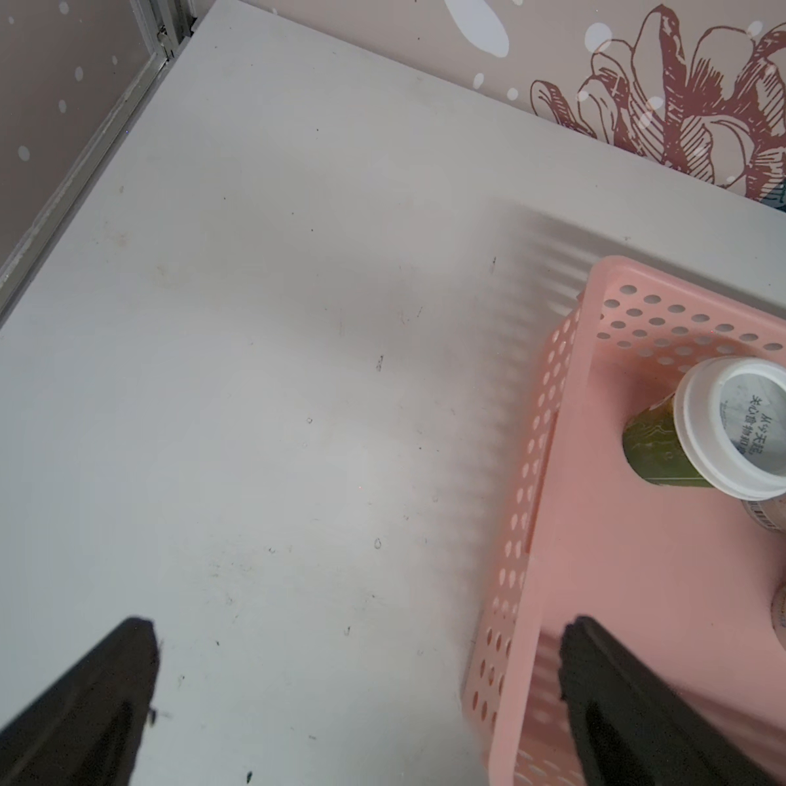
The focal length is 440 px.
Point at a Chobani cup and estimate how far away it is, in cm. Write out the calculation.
Pixel: (731, 435)
Edge pixels: (715, 487), (738, 357)
Apparent size = sqrt((738 - 715)**2 + (487 - 357)**2) = 132 px
Physical size ~ 6.5 cm
Distance = focal length * physical size / apparent size = 440 * 6.5 / 132 = 21.7 cm
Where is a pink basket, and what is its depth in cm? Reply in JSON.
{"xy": [640, 555], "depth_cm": 28.1}
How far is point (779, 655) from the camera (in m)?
0.27
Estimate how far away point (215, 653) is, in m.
0.25
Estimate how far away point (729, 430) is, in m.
0.23
